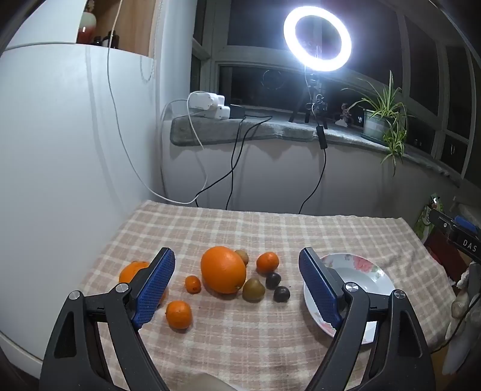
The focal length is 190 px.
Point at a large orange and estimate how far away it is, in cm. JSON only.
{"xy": [223, 269], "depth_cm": 24.0}
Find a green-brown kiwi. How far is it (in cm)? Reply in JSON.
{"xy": [253, 289], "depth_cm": 24.2}
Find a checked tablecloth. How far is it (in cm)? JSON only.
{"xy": [240, 330], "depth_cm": 20.3}
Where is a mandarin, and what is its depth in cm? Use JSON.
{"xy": [178, 314], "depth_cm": 18.8}
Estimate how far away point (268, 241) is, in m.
0.366
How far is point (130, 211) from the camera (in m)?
0.409
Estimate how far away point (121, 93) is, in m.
0.298
